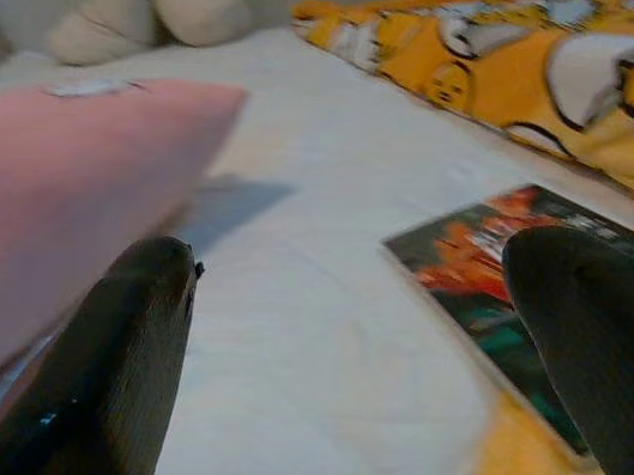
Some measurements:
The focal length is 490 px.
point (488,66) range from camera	0.531 m
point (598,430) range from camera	0.078 m
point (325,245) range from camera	0.392 m
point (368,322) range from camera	0.310 m
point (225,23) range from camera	1.039 m
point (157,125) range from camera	0.367 m
